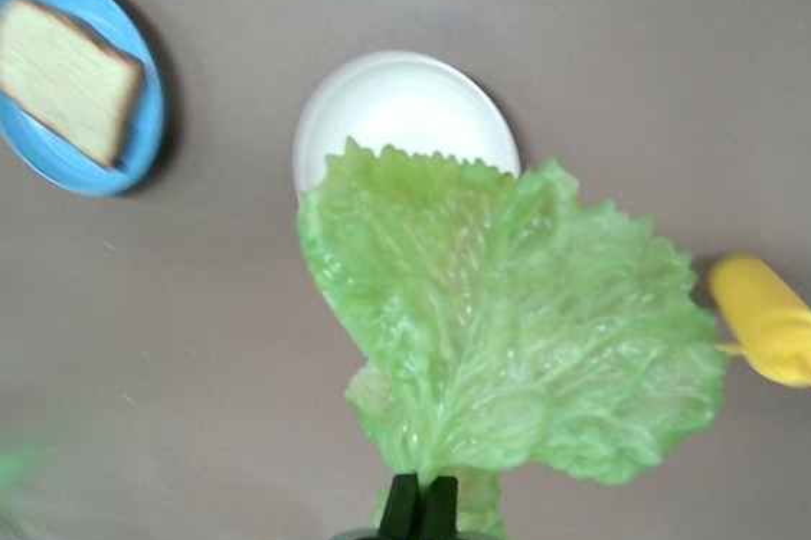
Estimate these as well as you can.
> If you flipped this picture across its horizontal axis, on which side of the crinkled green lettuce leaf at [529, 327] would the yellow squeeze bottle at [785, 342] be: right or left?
right
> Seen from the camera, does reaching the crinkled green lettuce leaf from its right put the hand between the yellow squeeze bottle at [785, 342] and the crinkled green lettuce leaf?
yes
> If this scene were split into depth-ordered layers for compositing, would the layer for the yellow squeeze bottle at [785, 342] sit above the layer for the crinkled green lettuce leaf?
no
